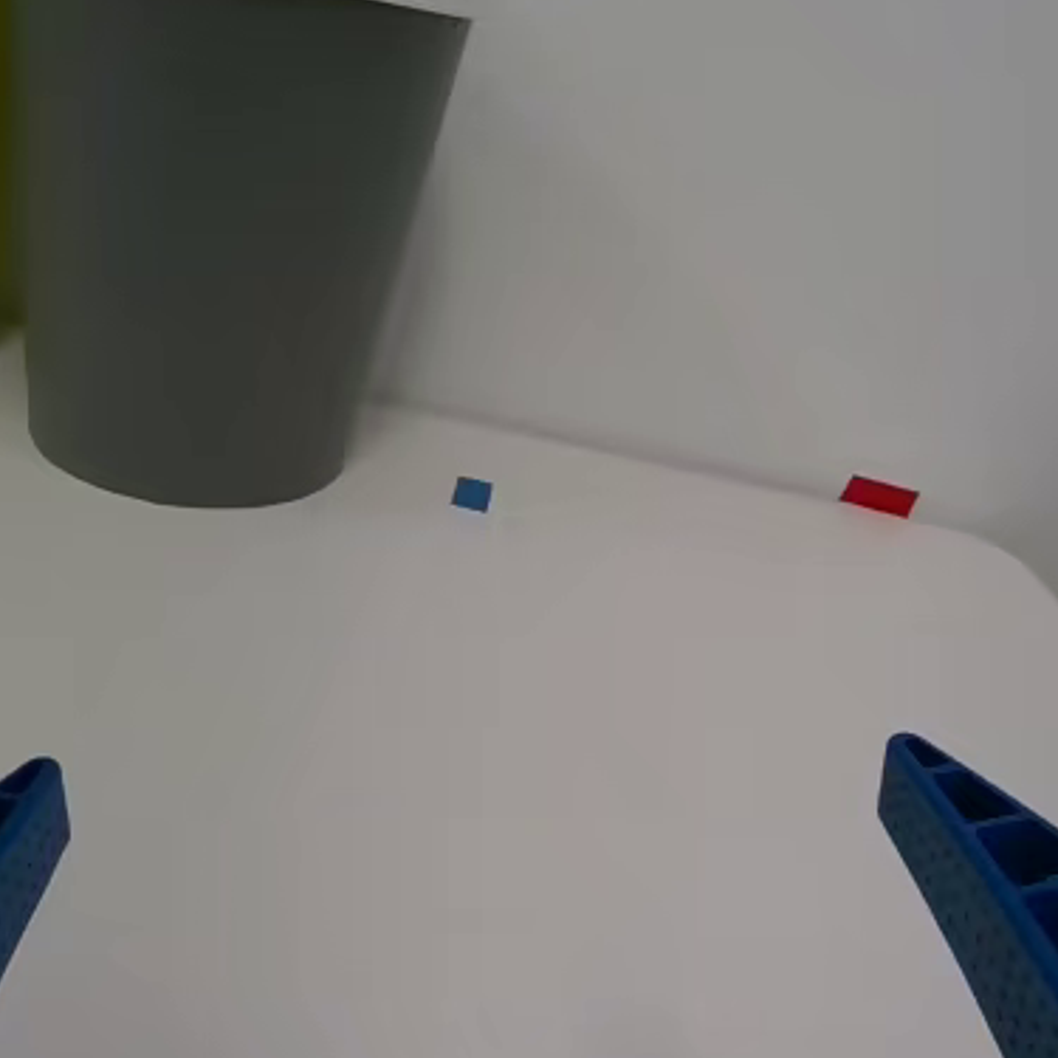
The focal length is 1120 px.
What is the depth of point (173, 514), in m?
0.49
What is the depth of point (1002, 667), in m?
0.53
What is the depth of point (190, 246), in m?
0.44
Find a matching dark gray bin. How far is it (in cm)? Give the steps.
Location: (213, 227)
Endpoints: (18, 197), (393, 277)
Size in the image = √((393 - 18)² + (277 - 197)²) = 383 px
True size ≈ 16.4 cm
Depth = focal length · true size / size in the image = 1120 · 16.4 / 383 = 48.0 cm
